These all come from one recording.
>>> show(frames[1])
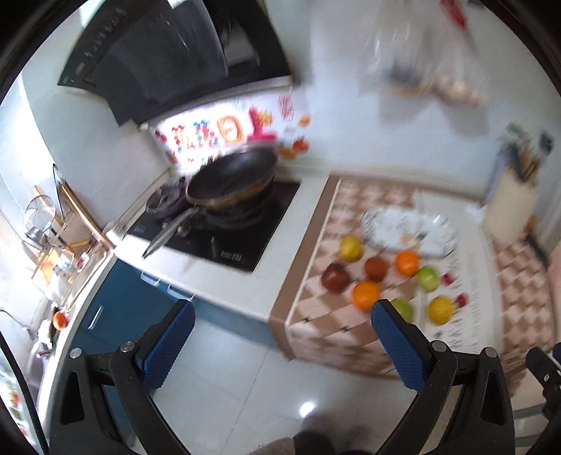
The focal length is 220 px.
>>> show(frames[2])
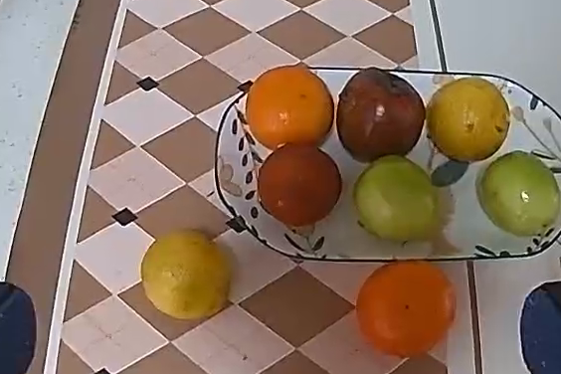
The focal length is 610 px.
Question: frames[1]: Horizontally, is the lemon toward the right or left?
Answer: Right

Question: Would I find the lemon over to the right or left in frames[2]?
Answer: Left

